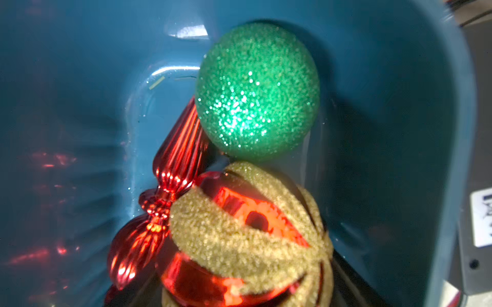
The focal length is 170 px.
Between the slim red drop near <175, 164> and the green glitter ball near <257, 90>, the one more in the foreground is the green glitter ball.
